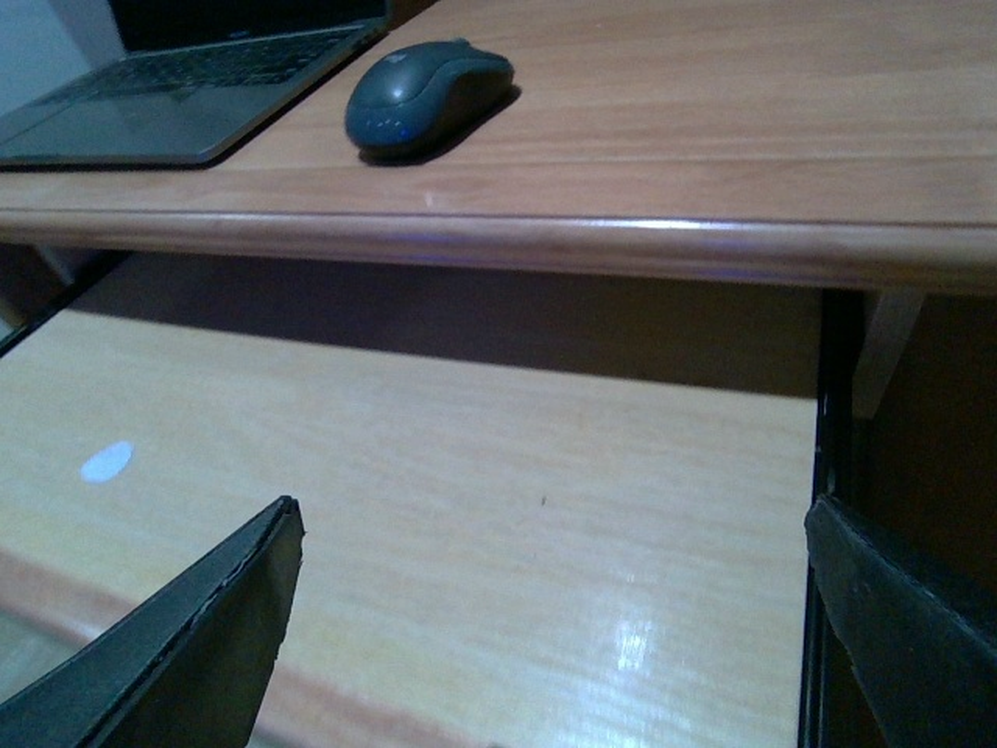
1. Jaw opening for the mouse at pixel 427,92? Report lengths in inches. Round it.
2 in wide.
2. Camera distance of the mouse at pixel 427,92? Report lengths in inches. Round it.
The mouse at pixel 427,92 sits about 11 in away.
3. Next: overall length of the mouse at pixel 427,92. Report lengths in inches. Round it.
Estimated 3 in.
